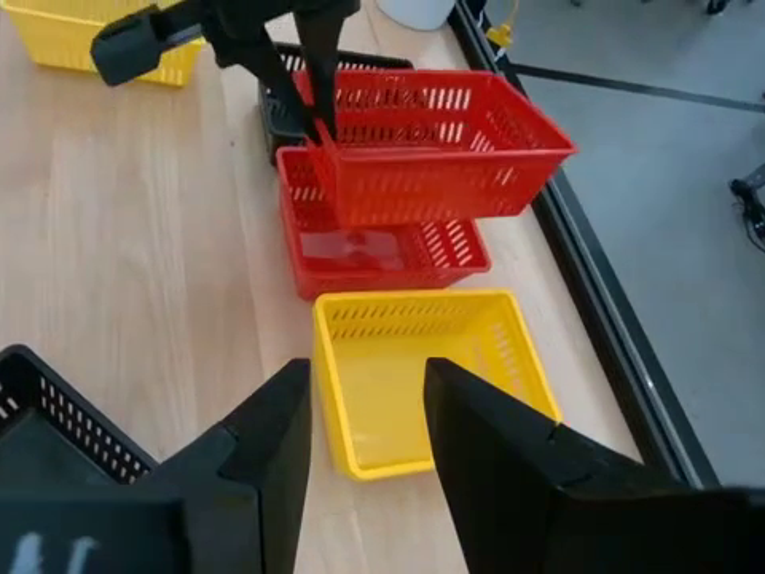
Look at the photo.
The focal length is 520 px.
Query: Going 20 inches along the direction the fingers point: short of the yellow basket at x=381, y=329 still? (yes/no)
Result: no
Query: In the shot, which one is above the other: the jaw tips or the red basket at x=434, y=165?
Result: the red basket at x=434, y=165
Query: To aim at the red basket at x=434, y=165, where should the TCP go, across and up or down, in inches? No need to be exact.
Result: right 2 inches, then up 1 inch
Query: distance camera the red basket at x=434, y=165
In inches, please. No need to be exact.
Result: 11 inches
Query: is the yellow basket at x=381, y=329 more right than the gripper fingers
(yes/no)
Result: yes
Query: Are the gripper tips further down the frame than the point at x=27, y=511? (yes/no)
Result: no
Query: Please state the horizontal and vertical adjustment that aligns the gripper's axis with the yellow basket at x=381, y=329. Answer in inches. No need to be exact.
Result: right 1 inch, then down 4 inches
